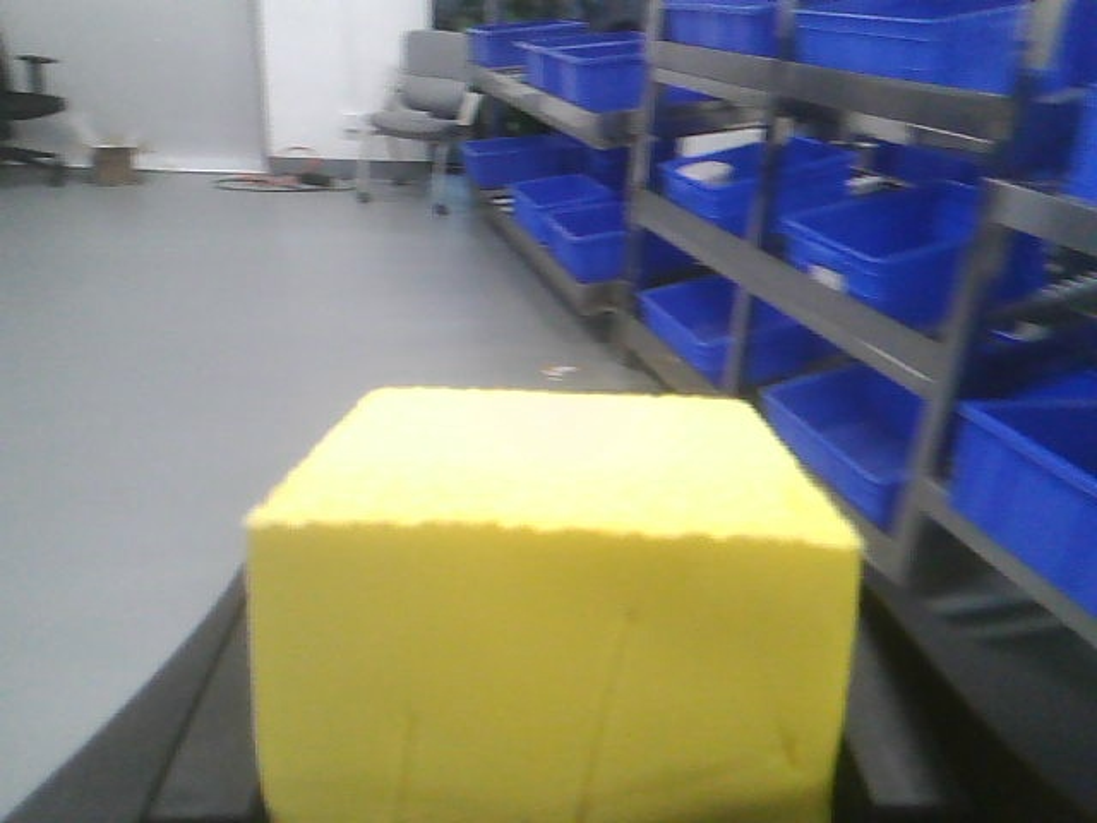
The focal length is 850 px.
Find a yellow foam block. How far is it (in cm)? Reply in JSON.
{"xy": [549, 600], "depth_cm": 7.2}
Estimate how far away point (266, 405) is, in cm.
232.1
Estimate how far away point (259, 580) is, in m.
0.071
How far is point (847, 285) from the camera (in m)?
1.498
